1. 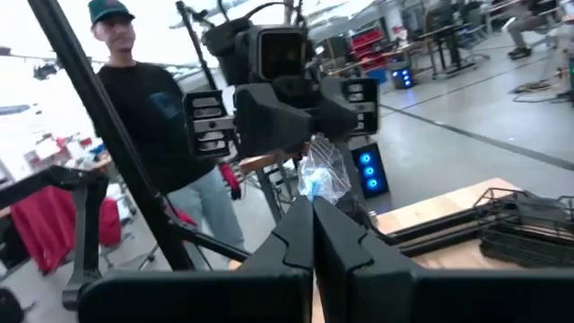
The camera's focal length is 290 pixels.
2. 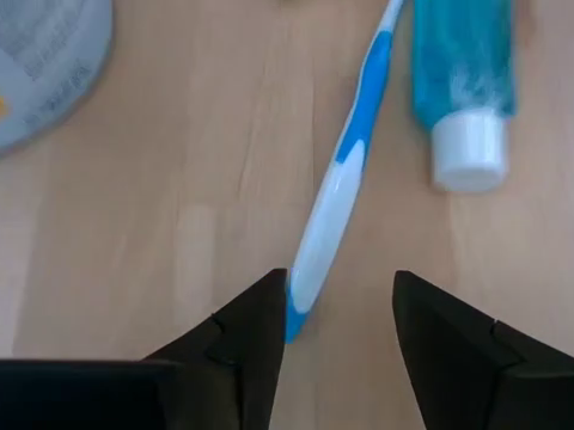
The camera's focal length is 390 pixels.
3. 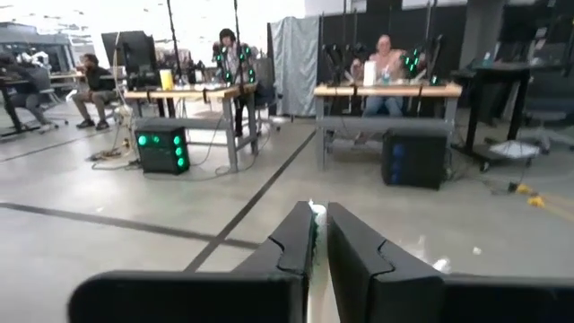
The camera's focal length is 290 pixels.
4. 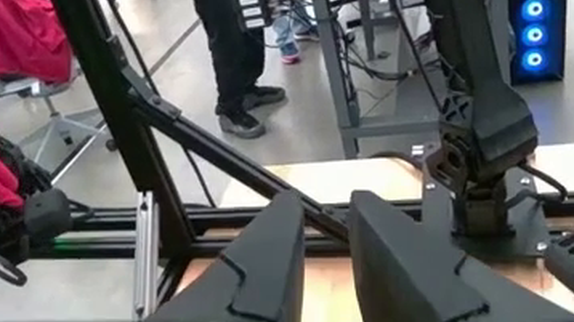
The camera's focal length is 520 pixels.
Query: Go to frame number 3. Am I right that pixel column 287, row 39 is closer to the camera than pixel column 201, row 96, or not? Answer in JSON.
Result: {"estimate": false}
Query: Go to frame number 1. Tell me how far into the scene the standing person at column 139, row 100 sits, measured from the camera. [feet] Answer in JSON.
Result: {"estimate_ft": 3.6}
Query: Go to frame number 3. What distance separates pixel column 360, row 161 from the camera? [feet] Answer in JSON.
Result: {"estimate_ft": 10.4}
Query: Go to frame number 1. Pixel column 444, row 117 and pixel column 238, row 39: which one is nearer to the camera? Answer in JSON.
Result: {"estimate": "pixel column 238, row 39"}
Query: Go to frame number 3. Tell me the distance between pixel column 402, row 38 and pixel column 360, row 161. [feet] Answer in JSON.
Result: {"estimate_ft": 6.2}
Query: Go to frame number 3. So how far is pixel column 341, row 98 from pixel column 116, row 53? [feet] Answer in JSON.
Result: {"estimate_ft": 8.9}
